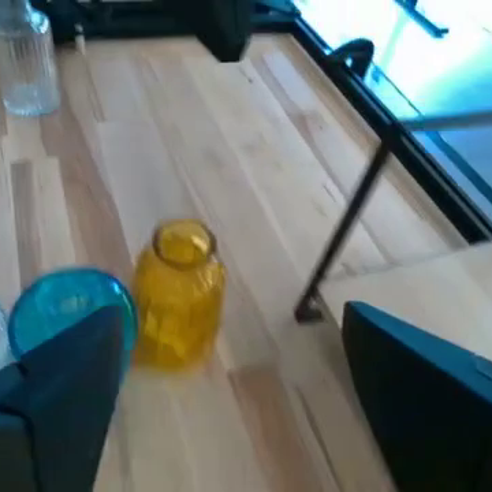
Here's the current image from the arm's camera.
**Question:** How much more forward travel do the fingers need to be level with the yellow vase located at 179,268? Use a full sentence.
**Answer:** In the pointing direction, the distance still to close between the jaws and the yellow vase located at 179,268 is 12.8 cm.

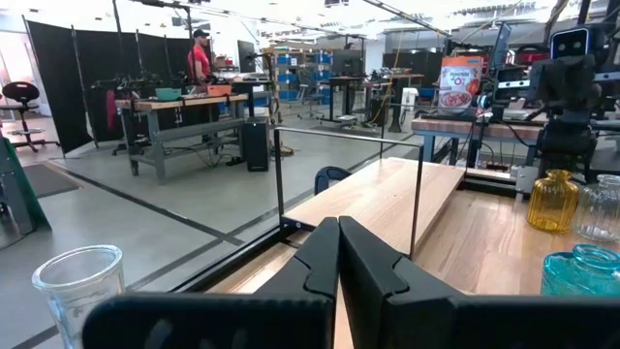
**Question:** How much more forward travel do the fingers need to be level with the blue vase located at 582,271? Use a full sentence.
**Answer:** In the pointing direction, the distance still to close between the jaws and the blue vase located at 582,271 is 14.2 cm.

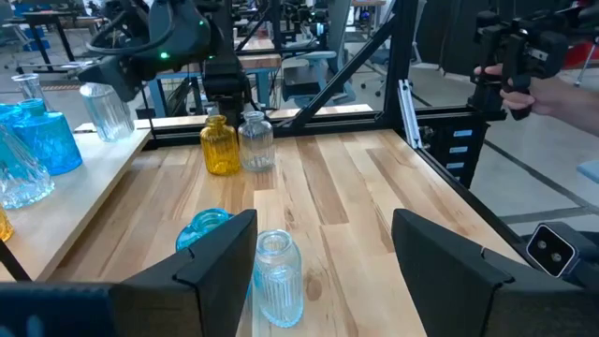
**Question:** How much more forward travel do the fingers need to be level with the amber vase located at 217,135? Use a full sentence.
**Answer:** In the pointing direction, the distance still to close between the jaws and the amber vase located at 217,135 is 40.9 cm.

